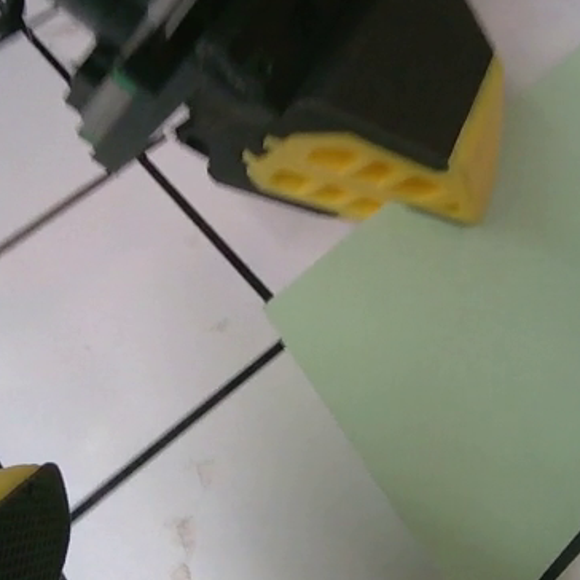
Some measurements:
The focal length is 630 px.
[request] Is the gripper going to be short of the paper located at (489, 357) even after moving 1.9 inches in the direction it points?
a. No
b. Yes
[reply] b
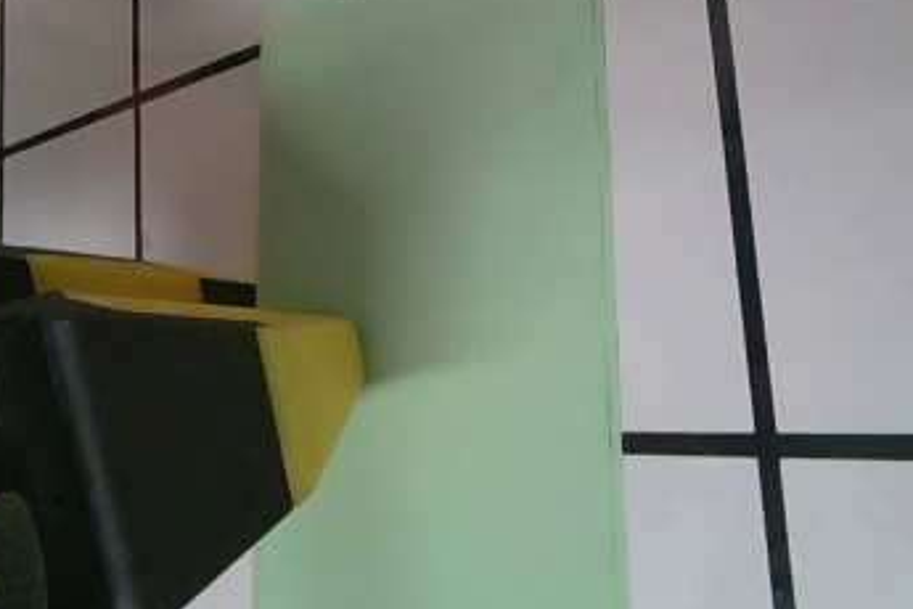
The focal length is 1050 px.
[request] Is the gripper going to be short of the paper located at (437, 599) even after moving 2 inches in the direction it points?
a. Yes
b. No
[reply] a
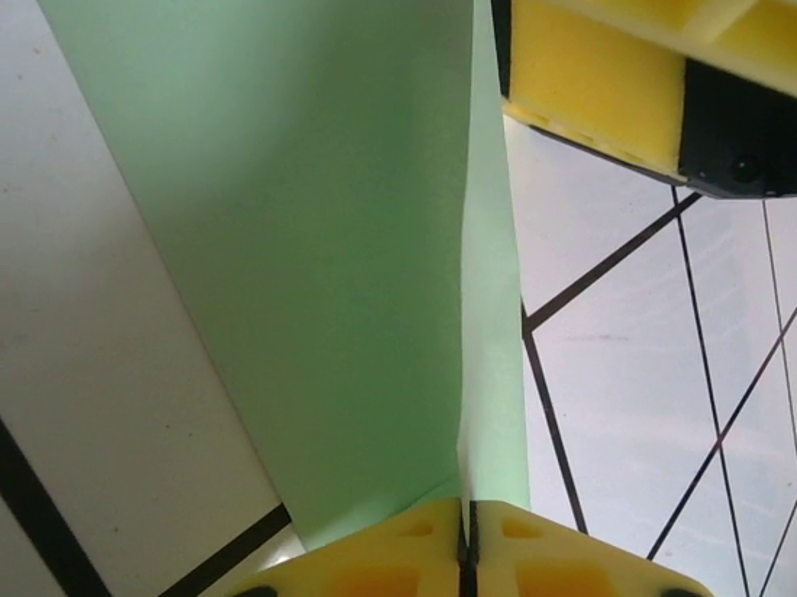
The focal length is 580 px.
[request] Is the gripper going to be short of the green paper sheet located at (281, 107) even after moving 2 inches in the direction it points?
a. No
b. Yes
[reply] a
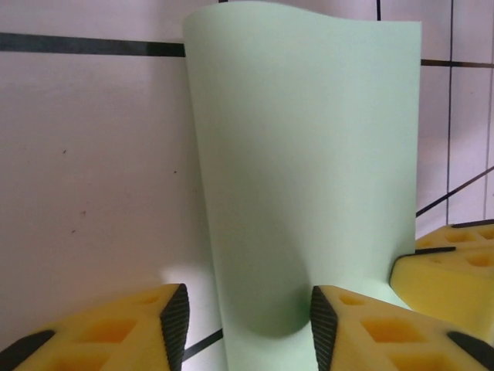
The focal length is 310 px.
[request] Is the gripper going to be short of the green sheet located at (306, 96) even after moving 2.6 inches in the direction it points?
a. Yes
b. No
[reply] b
